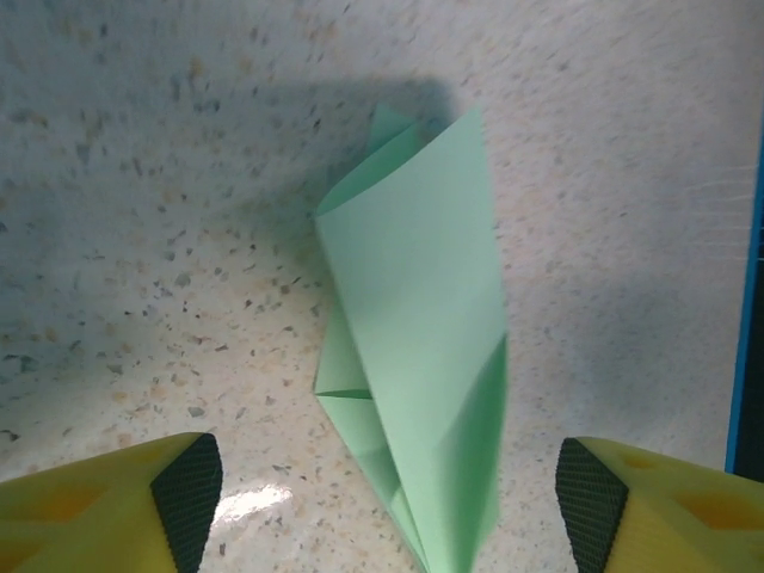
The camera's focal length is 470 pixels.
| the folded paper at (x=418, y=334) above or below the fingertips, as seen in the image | above |
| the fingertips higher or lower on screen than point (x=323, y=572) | higher |
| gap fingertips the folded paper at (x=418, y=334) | 5.3 centimeters |
